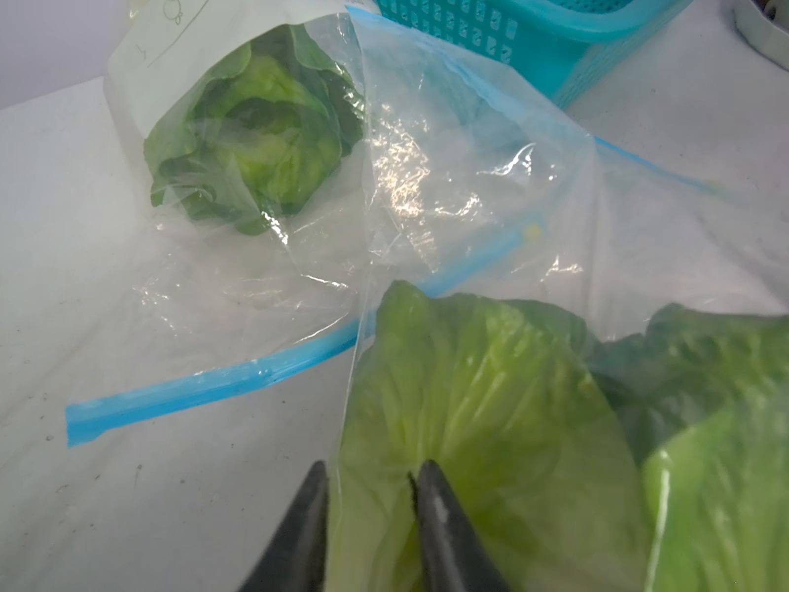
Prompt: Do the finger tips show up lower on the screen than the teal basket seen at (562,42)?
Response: Yes

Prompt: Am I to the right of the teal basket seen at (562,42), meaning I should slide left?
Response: No

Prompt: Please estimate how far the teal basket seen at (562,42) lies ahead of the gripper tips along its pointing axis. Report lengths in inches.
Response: 5.2

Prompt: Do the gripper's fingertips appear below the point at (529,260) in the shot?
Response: Yes

